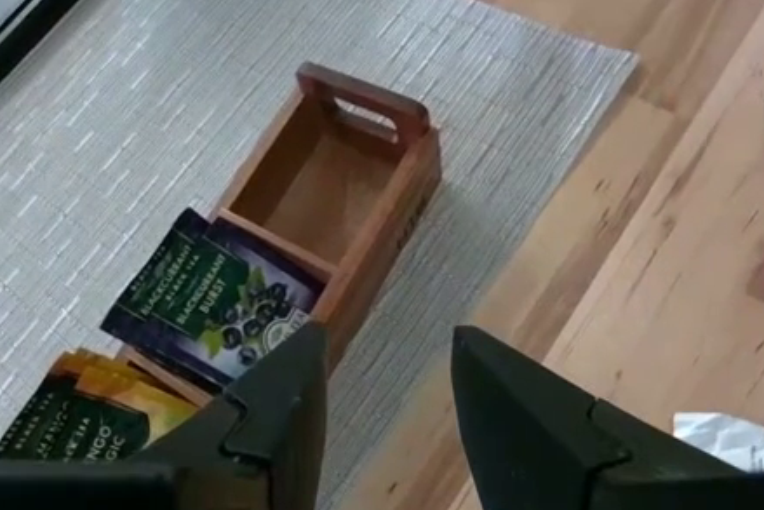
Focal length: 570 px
To be in line with the green-printed sachet located at (86,422), the fingertips should slide 4.6 in left.
To be in line with the dark purple sachet located at (209,293), the fingertips should slide 2.8 in left.
In the gripper's forward direction, the gap from the tips to the green-printed sachet located at (86,422) measures 3.8 in.
Distance from the fingertips to the wooden compartment tray located at (371,154): 8.4 in.
